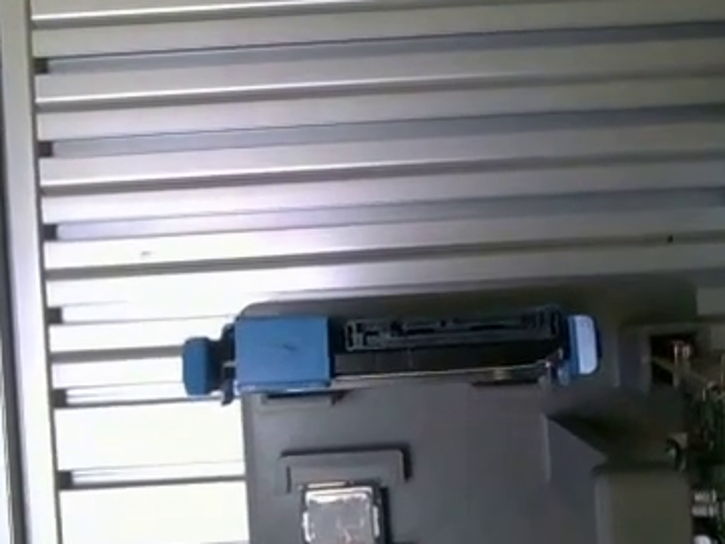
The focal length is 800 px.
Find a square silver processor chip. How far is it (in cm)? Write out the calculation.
Location: (342, 510)
Opposite edges: (302, 521), (380, 521)
Apparent size = 380 - 302 = 78 px
Physical size ≈ 3.6 cm
Depth = focal length · physical size / apparent size = 800 · 3.6 / 78 = 36.9 cm
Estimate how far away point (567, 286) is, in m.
0.379
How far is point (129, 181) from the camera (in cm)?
37.9
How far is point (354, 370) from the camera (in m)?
0.225
